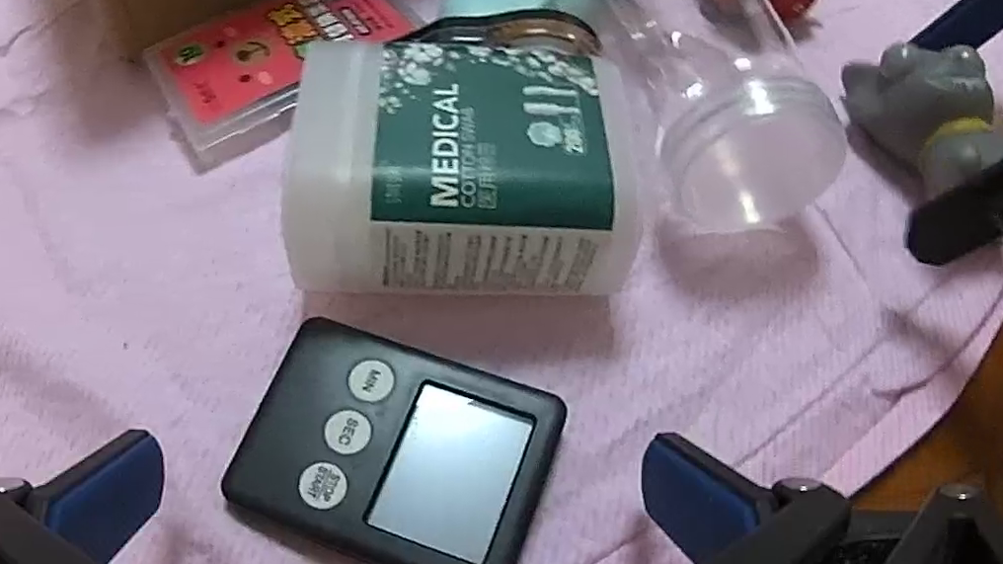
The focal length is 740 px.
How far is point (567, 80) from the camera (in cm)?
17.5
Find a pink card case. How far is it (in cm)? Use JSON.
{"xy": [275, 55], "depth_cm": 22.8}
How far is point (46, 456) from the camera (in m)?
0.168
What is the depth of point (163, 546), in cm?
15.6
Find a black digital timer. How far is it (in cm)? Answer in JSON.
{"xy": [399, 460], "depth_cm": 16.0}
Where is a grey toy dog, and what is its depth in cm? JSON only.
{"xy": [927, 105], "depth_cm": 18.7}
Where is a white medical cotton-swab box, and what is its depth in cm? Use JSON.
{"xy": [463, 169], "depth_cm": 16.0}
